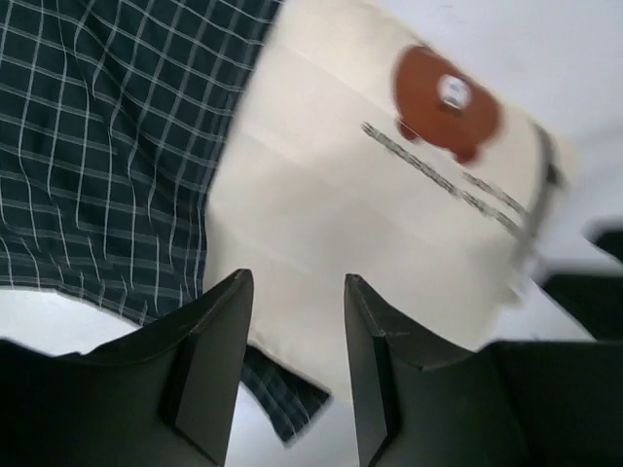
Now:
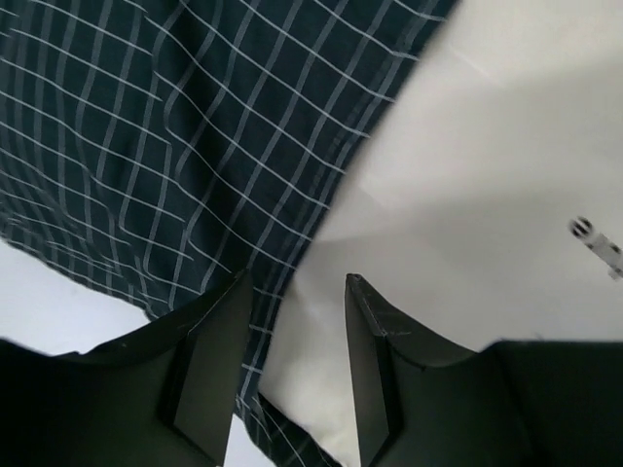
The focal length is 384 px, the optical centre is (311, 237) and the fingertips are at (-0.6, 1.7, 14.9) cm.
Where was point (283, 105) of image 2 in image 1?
[180, 77]
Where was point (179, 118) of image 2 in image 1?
[105, 85]
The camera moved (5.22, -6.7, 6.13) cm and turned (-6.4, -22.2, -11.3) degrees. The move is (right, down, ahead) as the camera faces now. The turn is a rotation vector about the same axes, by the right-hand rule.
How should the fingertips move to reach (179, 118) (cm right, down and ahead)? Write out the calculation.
Same point in image 1: (105, 85)
Lens distortion: small
Without the rotation = (105, 85) rotated by (6.4, 22.2, 11.3) degrees = (299, 30)
Parallax in x = 299 − 179 = 120 px
Pixels from centre = 299 − 311 = -12 px
Depth = (focal length × move right − pixels from centre × move ahead) / parallax = (384 × 5.22 − (-12) × 6.13) / 120 = (2004.48 − (-73.56)) / 120 = 2078.04 / 120 = 17.3 cm
Right of the camera = (x − centre x) × depth / focal length = (179 − 311) × 17.3 / 384 = -5.9 cm
Down from the camera = (y − centre y) × depth / focal length = (118 − 237) × 17.3 / 384 = -5.4 cm
From the fingertips = (right, down, depth) − fingertips = (-5.9, -5.4, 17.3) − (-0.6, 1.7, 14.9) = (-5.3, -7.1, 2.4) cm
Between the fingers? no
